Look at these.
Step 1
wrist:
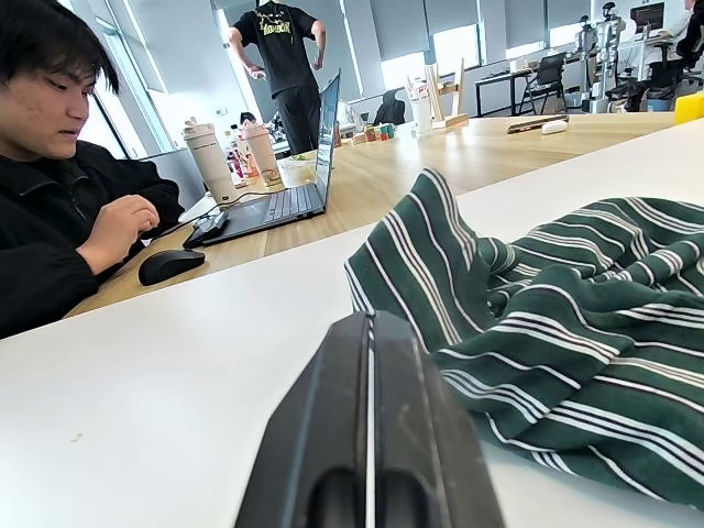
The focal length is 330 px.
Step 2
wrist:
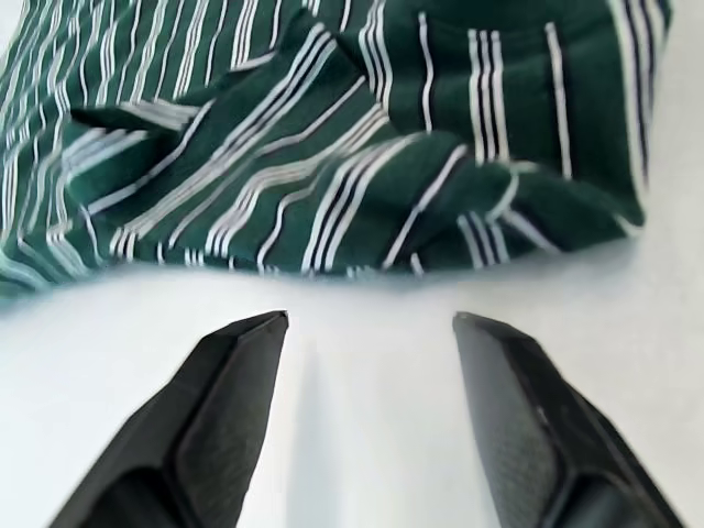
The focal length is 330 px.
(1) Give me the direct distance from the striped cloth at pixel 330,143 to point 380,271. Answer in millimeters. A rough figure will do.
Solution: Around 55 mm
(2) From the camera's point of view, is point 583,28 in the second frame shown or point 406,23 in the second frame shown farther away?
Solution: Point 406,23 in the second frame shown
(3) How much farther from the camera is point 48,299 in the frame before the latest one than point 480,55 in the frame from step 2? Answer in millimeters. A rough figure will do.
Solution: 334 mm
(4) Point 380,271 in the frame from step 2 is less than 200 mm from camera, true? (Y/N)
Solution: Y
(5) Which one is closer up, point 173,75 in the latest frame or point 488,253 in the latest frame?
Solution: Point 488,253 in the latest frame
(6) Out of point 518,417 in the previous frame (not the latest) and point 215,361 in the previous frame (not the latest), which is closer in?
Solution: Point 518,417 in the previous frame (not the latest)
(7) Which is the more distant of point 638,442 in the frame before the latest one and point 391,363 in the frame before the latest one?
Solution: Point 638,442 in the frame before the latest one
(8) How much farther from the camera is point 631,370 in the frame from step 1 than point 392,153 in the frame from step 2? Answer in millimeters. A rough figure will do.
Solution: 28 mm
